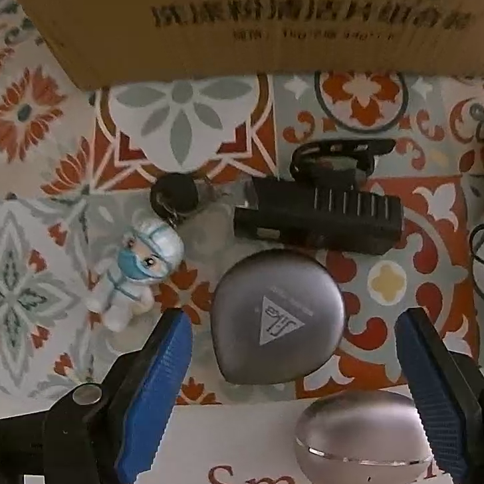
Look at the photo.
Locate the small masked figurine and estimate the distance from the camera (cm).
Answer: 136,276, 15.3 centimeters
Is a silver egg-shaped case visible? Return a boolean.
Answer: True
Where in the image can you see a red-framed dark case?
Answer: Red-framed dark case not found
